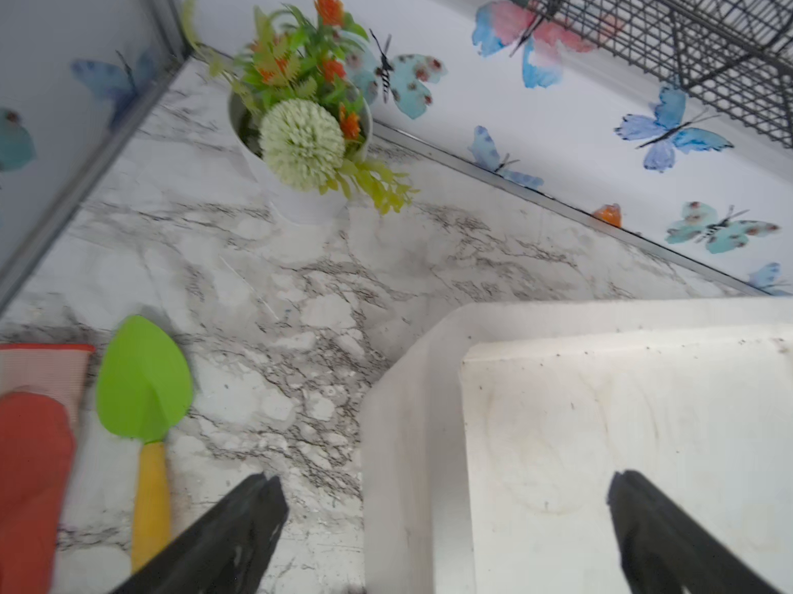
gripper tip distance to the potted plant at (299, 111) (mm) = 270
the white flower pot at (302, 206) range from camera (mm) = 369
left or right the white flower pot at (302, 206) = left
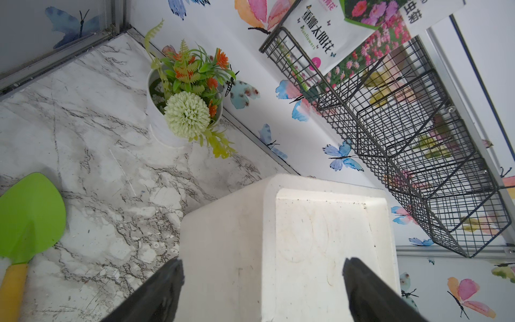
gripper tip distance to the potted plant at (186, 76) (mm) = 275
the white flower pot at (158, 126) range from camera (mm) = 325
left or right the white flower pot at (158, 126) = left
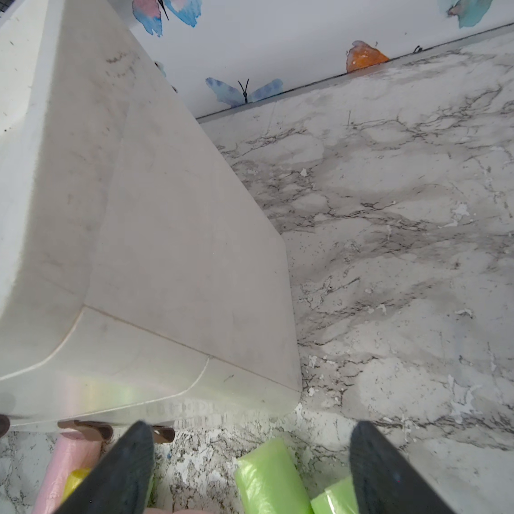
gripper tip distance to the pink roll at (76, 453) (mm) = 346
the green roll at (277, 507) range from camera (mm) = 218
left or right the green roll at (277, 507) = right
